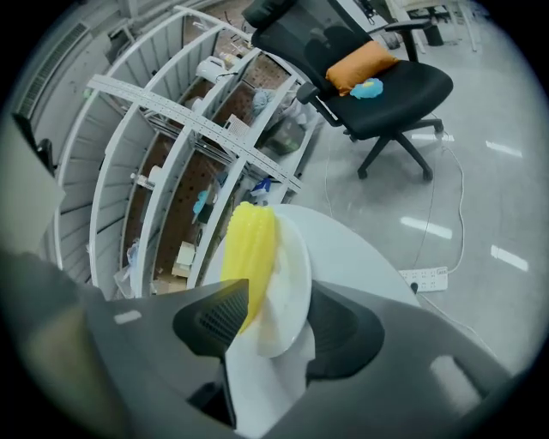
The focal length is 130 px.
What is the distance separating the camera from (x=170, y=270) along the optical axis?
0.918 m

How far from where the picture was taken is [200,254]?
0.878 metres

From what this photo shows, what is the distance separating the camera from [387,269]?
0.070 metres

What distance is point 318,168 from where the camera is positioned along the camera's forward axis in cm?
105.7

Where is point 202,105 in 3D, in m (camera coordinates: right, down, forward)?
(-0.476, -0.717, 0.606)

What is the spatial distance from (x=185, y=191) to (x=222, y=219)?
0.531m

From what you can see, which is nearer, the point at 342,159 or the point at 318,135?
the point at 342,159

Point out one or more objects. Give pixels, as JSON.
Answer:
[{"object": "orange cushion", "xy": [360, 64]}, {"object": "white plate", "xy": [291, 275]}, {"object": "corn", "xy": [250, 244]}]

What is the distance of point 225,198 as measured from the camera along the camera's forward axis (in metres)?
0.862

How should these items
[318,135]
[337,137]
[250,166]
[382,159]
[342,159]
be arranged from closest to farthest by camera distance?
[382,159] → [342,159] → [337,137] → [318,135] → [250,166]

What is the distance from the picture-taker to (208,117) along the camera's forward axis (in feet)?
3.285

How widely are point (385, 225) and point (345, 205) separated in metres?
0.280

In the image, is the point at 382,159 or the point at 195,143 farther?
the point at 195,143

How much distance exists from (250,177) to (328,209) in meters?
0.994

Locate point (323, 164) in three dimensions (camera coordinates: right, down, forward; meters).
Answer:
(0.405, -0.458, 1.025)

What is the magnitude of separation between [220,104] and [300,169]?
1.136 meters

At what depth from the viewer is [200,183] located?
127.4cm

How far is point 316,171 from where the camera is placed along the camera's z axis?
42.06 inches
